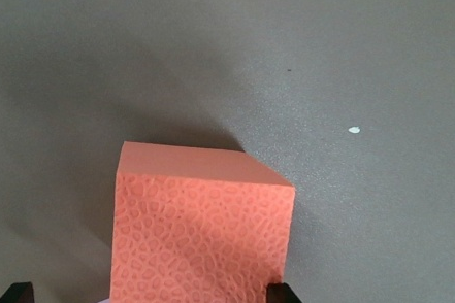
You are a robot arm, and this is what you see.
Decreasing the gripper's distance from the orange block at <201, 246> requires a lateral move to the right.
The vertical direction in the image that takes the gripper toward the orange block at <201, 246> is up.
